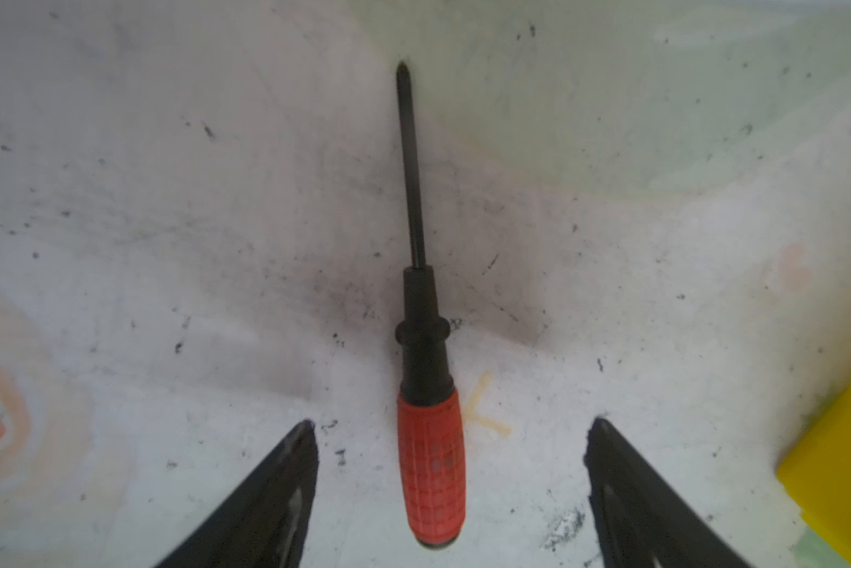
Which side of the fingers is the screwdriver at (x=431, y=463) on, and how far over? left by 0.2 inches
